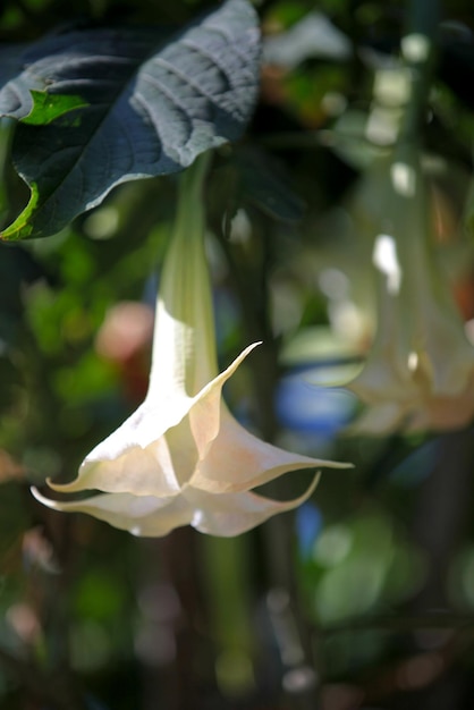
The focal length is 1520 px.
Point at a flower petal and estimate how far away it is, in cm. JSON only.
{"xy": [129, 512], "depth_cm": 93.4}
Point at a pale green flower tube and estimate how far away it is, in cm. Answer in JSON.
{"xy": [183, 419], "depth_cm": 91.3}
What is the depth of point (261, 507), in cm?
93.5
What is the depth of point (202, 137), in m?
0.898
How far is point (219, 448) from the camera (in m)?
0.894
